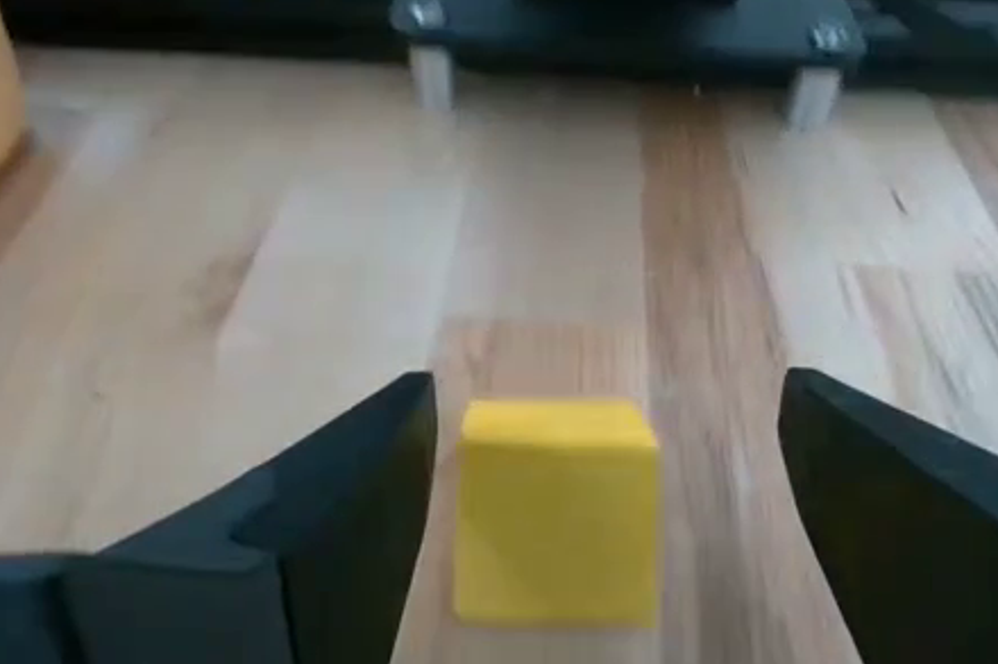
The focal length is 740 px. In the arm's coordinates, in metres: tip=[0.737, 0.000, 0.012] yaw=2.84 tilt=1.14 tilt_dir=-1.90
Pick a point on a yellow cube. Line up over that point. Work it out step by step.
Yellow cube: at (556, 508)
Where the gripper would land: (615, 406)
Error right in the image ≈ -0.008 m
Error up in the image ≈ -0.014 m
Image right, in the arm's axes = (cos(yaw), sin(yaw)) = (cos(2.84), sin(2.84)) = (-0.955, 0.297)
Image up, in the arm's axes = (-sin(yaw), cos(yaw)) = (-0.297, -0.955)
Move = error right * image right + error up * image up = -0.008 * (-0.955, 0.297) + (-0.014) * (-0.297, -0.955) = (0.012, 0.011) m
Target = tip + move = (0.737, 0.000) + (0.012, 0.011) = (0.749, 0.011) m
Length of the move = sqrt(0.012^2 + 0.011^2) = 0.016 m
Lined up before the move (within 0.02 m)? 0.016 < 0.02, so yes
